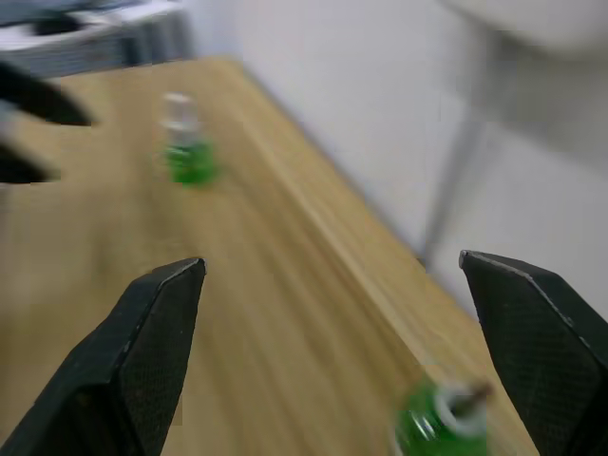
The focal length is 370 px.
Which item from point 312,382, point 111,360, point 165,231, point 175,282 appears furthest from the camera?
point 165,231

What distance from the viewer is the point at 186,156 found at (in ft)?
1.219

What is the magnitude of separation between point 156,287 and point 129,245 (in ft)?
0.872

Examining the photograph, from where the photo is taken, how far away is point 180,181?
1.225ft

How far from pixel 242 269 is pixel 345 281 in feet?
0.272

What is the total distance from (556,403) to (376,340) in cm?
19.8

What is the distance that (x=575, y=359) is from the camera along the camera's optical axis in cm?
6.3

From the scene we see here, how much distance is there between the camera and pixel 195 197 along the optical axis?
1.174 feet

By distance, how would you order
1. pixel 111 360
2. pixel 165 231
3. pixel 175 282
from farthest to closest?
pixel 165 231, pixel 175 282, pixel 111 360

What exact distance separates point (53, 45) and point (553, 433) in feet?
3.473

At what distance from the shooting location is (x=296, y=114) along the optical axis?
50.1 centimetres

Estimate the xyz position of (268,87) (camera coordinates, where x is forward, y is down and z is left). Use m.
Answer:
(0.551, -0.209, 0.055)

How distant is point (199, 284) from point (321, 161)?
1.064 feet

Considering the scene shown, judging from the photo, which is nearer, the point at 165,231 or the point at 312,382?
the point at 312,382

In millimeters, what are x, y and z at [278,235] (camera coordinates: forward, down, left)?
(327, 7, 23)

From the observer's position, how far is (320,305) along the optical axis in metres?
0.277

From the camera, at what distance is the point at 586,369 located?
0.061m

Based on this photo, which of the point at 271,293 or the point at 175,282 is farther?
the point at 271,293

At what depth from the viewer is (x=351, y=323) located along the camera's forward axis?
0.878ft

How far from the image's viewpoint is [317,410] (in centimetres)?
22.3

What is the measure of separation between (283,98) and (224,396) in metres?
0.424

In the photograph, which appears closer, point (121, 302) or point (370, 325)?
point (121, 302)

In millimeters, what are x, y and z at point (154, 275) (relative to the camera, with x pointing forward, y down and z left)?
(83, 11, 34)
